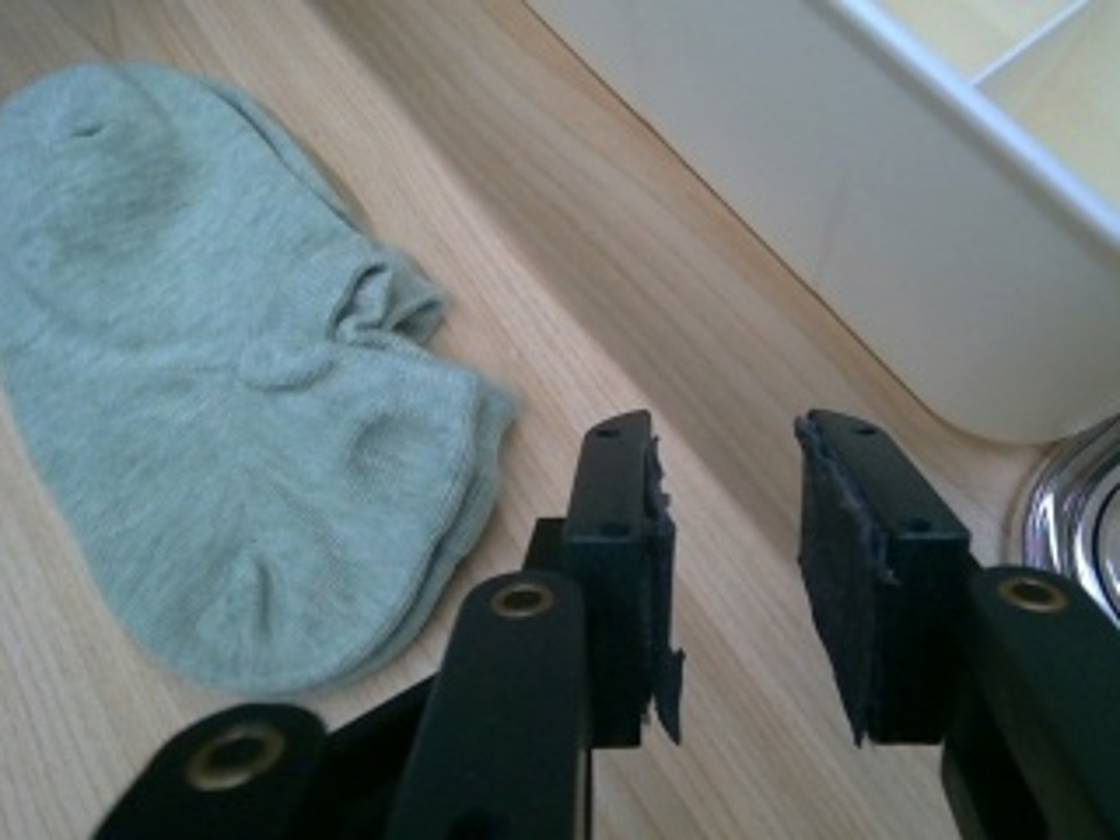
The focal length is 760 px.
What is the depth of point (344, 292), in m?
0.161
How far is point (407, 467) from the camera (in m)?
0.152
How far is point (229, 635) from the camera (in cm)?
14.4
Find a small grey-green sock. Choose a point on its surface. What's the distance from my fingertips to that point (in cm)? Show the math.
Where the fingertips would meet: at (724, 463), depth ≈ 11.2 cm
Small grey-green sock: at (264, 446), depth ≈ 15.5 cm
Ahead = object depth − fingertip depth = 15.5 − 11.2 = 4.3 cm
Right of the fingertips ≈ -9.1 cm
Down from the fingertips ≈ -0.1 cm
Distance = √(ahead² + right² + down²) = √(4.3² + (-9.1)² + (-0.1)²) = 10.1 cm
